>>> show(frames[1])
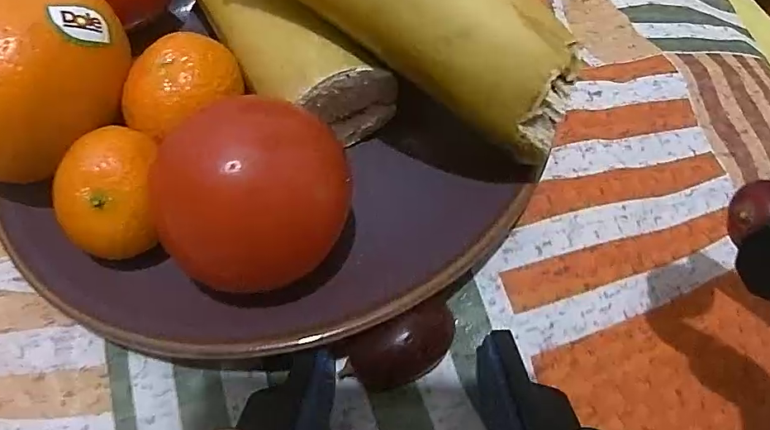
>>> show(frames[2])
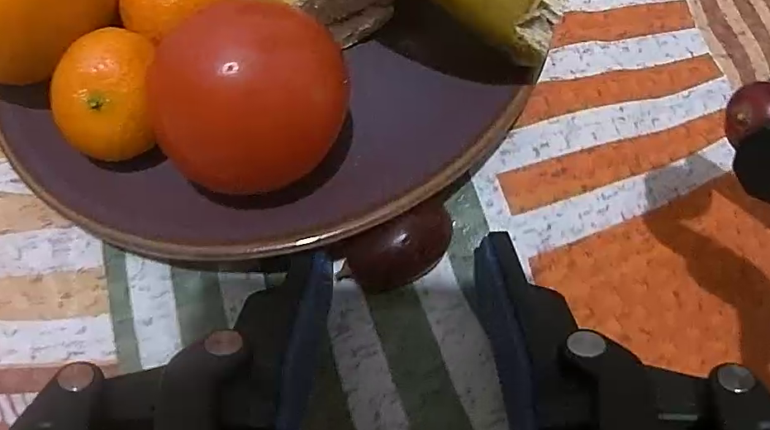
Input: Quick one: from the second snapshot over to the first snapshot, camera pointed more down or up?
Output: up
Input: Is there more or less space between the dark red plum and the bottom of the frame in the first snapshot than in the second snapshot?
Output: less
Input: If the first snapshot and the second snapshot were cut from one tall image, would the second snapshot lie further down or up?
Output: down
